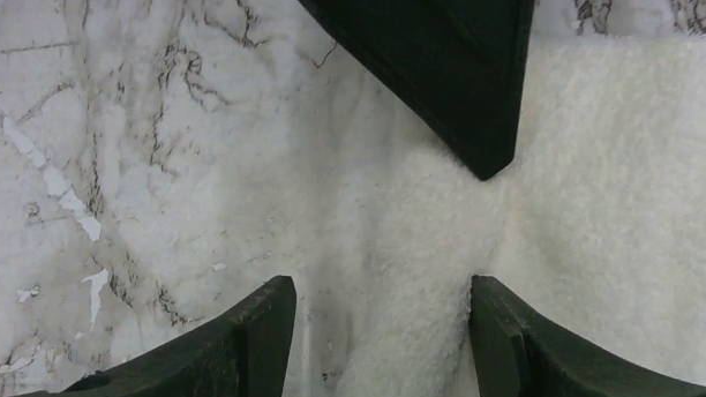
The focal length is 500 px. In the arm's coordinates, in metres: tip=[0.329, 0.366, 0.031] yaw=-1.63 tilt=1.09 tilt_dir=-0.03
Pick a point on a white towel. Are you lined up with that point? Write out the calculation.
White towel: pixel (681, 217)
Going straight down, the gripper lands at: (382, 285)
Offset right in the picture: about 0.090 m
Offset up in the picture: about 0.018 m
Picture right, in the arm's axes = (cos(yaw), sin(yaw)) = (cos(-1.63), sin(-1.63)) = (-0.059, -0.998)
Picture up, in the arm's axes = (-sin(yaw), cos(yaw)) = (0.998, -0.059)
Move = offset right * picture right + offset up * picture up = 0.090 * (-0.059, -0.998) + 0.018 * (0.998, -0.059) = (0.013, -0.091) m
Target = tip + move = (0.329, 0.366) + (0.013, -0.091) = (0.342, 0.275) m
Length of the move = sqrt(0.013^2 + (-0.091)^2) = 0.092 m
Lined up (within 0.02 m)? 0.092 >= 0.02, so no
